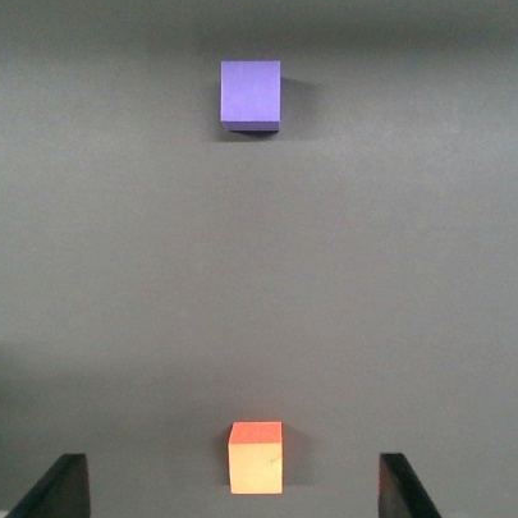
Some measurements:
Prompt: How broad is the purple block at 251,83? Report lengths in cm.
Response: Just about 6.1 centimeters.

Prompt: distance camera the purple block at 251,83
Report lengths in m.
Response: Its depth is about 0.520 meters.

